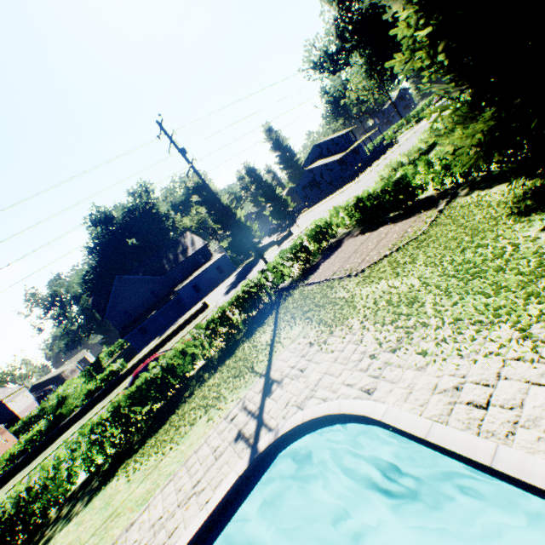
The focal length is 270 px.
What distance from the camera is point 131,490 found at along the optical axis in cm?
833

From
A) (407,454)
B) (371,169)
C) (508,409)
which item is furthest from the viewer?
(371,169)

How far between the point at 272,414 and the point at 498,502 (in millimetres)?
4446

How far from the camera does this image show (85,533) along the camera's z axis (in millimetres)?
7961

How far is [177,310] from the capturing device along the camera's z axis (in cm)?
4734

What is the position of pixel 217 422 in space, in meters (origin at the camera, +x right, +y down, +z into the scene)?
(-1.67, 4.58, 8.30)

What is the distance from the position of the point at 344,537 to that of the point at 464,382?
5.15 m

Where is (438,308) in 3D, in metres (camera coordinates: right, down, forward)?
(3.81, 0.83, 6.23)

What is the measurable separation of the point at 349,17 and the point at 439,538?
29.9m

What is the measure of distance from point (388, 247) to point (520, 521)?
8.81 meters

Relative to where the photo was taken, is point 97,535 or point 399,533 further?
point 97,535

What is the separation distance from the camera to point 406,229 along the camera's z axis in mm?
11594

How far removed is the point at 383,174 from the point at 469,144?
49.4ft

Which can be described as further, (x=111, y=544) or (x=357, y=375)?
(x=111, y=544)

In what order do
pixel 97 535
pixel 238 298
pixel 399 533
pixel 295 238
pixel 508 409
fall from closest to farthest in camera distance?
pixel 508 409 < pixel 399 533 < pixel 97 535 < pixel 238 298 < pixel 295 238

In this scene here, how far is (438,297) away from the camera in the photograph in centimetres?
655

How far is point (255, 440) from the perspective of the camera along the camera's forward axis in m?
6.50

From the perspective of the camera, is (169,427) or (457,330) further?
(169,427)

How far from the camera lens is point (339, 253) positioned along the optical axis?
1513 cm

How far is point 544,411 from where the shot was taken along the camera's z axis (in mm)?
3416

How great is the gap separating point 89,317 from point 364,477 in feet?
303

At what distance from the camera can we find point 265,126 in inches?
3123

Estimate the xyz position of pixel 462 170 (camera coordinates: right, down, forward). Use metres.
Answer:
(5.66, -3.03, 8.11)
